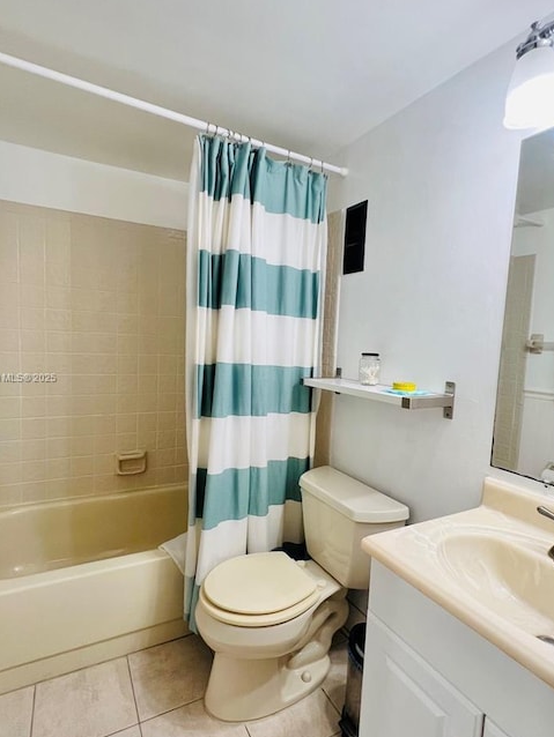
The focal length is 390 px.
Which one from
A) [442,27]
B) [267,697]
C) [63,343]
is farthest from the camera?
[63,343]

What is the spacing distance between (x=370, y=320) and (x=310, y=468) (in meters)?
0.74

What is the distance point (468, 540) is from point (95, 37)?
5.99ft

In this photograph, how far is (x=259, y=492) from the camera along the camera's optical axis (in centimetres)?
165

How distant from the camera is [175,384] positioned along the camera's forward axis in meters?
2.37

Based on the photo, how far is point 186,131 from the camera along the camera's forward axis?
173cm

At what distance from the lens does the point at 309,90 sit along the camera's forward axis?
1.43m

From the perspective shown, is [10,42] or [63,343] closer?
[10,42]

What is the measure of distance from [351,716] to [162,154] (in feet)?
8.17

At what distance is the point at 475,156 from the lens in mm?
1270

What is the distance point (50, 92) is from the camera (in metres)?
1.49

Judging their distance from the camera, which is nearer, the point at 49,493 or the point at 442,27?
the point at 442,27

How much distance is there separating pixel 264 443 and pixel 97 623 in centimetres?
99

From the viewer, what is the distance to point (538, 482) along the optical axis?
1100mm

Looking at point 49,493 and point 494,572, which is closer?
point 494,572

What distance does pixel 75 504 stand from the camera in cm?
210

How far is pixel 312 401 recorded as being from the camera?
1.80 m

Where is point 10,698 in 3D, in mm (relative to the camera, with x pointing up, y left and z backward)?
(-1223, 984, -1398)

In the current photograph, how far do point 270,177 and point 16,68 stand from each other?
90 centimetres

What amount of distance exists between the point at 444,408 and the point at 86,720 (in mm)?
1659

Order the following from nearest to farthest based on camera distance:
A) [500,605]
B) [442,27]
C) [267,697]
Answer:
[500,605] → [442,27] → [267,697]

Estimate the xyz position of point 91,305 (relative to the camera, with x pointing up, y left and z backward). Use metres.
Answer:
(0.34, 1.01, -2.12)

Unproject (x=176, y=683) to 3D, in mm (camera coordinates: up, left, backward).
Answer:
(-1240, 396, -1490)
